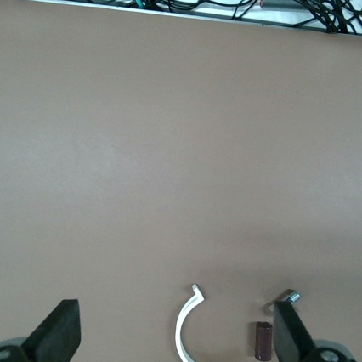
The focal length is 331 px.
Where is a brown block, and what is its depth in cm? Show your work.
Position in the image: (263, 341)
Edge pixels: (263, 322), (263, 361)
Size in the image = 361 - 322 = 39 px
Actual size ≈ 6.8 cm
Depth = focal length · actual size / size in the image = 331 · 6.8 / 39 = 57.7 cm
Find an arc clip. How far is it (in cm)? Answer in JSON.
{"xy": [181, 350], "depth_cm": 58.0}
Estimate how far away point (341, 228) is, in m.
0.613
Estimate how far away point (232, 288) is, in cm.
60.5
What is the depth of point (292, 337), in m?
0.117
